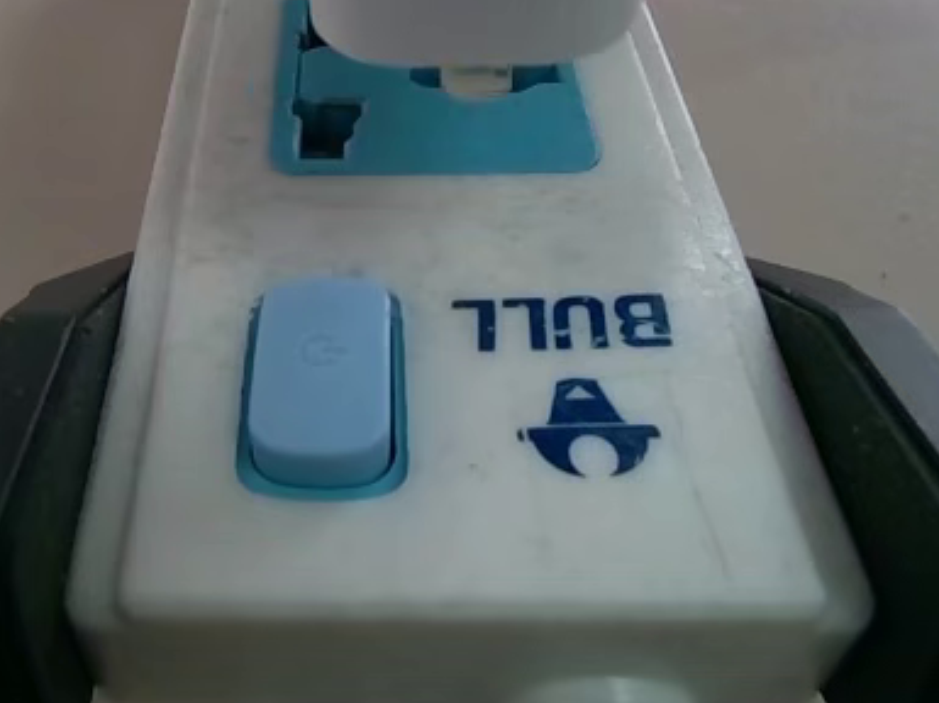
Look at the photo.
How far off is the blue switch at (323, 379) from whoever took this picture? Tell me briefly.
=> 8 cm, roughly.
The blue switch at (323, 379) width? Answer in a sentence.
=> I'd put it at 1 cm.
